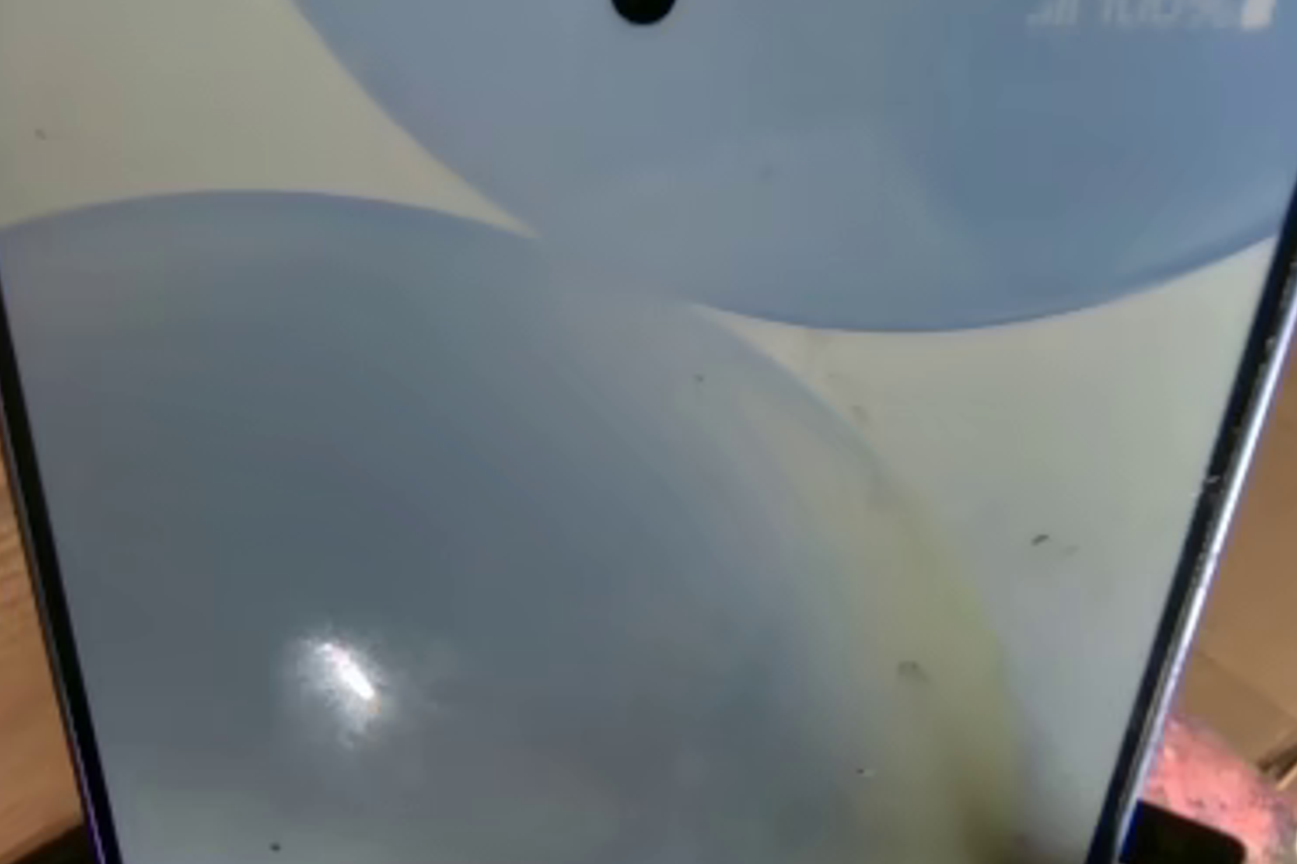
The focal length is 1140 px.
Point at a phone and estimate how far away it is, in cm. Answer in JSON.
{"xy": [638, 285], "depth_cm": 7.0}
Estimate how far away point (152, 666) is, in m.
0.083
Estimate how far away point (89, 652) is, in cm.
8.3
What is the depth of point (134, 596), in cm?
8.1
